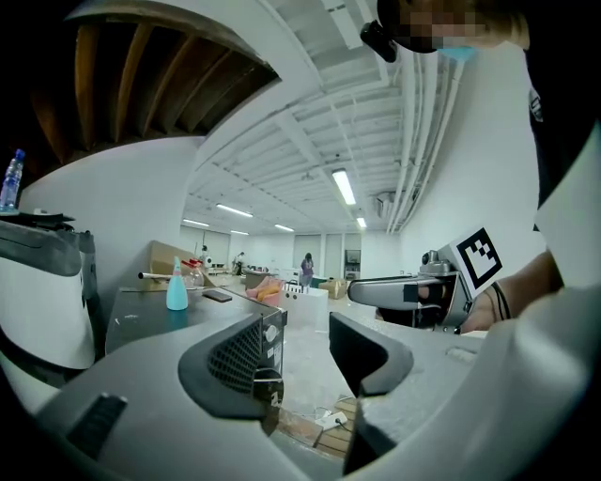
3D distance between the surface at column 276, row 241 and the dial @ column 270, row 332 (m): 5.40
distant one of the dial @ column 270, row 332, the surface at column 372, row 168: surface at column 372, row 168
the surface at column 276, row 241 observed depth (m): 5.80
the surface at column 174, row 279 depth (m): 0.42
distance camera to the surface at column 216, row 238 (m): 5.69
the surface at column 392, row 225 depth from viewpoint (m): 4.31
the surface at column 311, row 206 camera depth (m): 4.21
